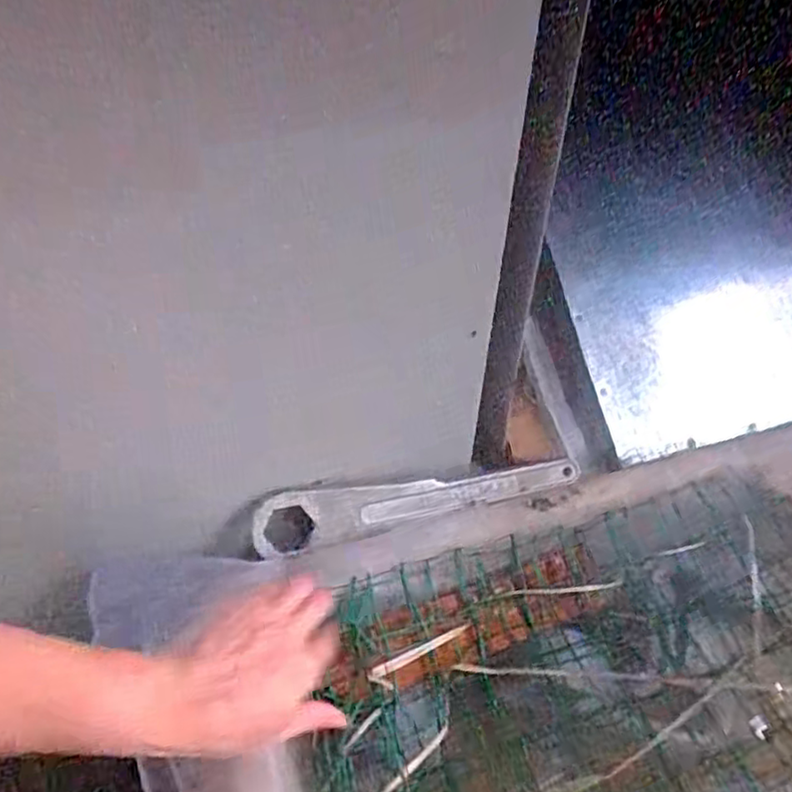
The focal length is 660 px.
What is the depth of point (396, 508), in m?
0.642
